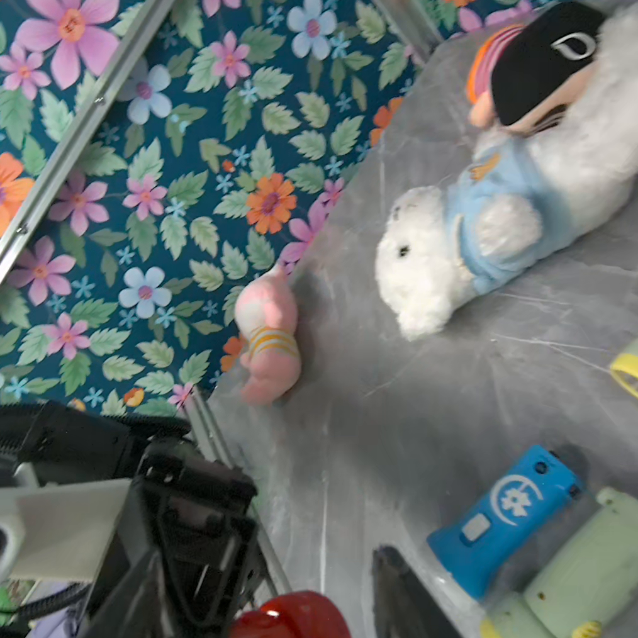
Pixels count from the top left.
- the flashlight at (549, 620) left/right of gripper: Right.
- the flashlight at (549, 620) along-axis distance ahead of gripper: 9.1 centimetres.
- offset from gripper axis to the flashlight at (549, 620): Right by 17.1 centimetres / down by 16.8 centimetres.
